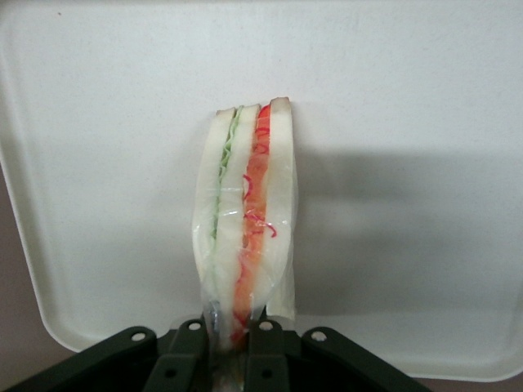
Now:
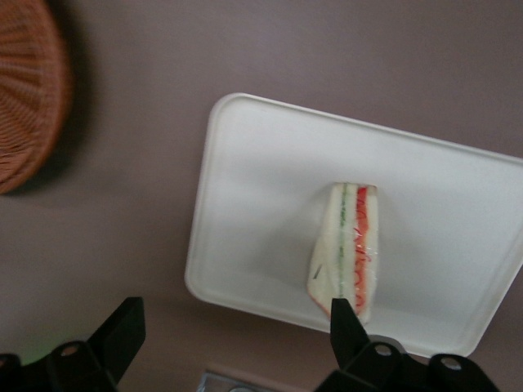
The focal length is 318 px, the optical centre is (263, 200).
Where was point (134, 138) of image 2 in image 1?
out of view
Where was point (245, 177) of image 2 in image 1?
[75, 141]
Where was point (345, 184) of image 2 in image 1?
[235, 109]
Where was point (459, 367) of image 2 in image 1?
on the gripper
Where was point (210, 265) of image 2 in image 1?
[79, 297]
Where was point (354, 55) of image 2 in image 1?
out of view
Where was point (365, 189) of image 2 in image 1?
[269, 106]
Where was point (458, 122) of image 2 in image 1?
out of view
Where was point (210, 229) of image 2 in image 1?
[57, 239]
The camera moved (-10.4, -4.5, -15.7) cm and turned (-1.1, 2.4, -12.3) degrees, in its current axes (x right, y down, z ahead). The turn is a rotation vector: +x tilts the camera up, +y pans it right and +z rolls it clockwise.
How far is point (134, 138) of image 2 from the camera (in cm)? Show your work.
Same point in image 1: out of view, so can't triangulate
Depth ≈ 36.7 cm
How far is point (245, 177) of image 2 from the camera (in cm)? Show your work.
Same point in image 1: (75, 141)
Lens distortion: small
Corrected for the turn = (75, 141) rotated by (1.1, -2.4, 12.3) degrees = (74, 92)
Disparity in x = 74 − 245 = -171 px
Pixels from centre = 74 − 263 = -189 px
Depth = (focal length × move right − pixels from centre × move ahead) / disparity = (318 × (-10.4) − (-189) × (-15.7)) / (-171) = (-3307.2 − 2967.3) / (-171) = -6274.5 / (-171) = 36.7 cm
